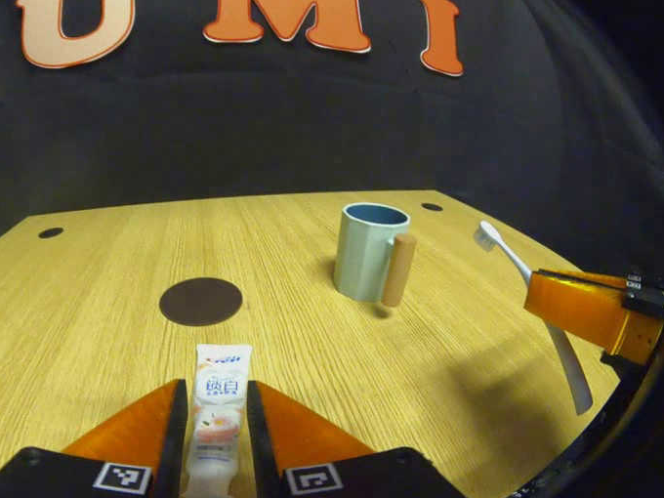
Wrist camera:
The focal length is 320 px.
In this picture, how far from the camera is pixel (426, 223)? 64.0 centimeters
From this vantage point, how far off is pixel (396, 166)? 84.6 centimeters
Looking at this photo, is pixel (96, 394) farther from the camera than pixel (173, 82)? No
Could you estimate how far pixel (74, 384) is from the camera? 17.5 centimeters
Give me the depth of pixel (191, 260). 40.7 centimeters
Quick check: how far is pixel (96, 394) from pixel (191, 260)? 26.4 centimeters
